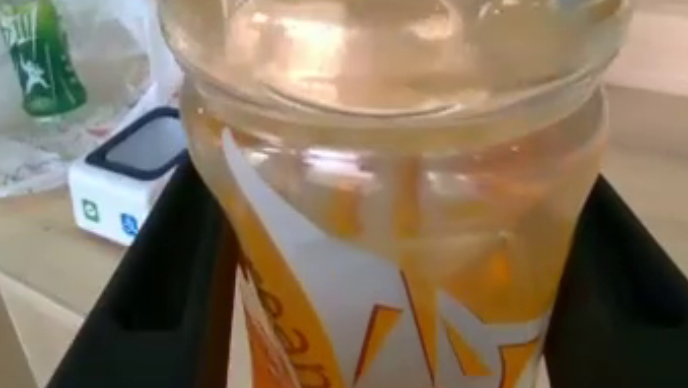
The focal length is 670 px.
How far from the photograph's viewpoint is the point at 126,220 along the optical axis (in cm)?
48.9

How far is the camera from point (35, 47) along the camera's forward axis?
2.288ft

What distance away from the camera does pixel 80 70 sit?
0.76m

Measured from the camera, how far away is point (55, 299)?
0.47m

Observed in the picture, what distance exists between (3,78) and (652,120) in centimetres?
67.9

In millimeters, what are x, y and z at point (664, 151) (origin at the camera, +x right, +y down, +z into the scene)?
(264, -36, 553)

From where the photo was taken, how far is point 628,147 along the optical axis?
0.57 m

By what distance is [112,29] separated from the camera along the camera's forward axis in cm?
77.1

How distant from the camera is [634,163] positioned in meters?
0.54

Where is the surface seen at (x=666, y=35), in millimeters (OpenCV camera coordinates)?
(299, -147, 614)

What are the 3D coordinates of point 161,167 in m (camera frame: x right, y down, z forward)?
(-0.136, -0.020, 0.494)

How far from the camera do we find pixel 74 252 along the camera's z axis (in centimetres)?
52.3

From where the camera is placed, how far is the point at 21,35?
689 millimetres
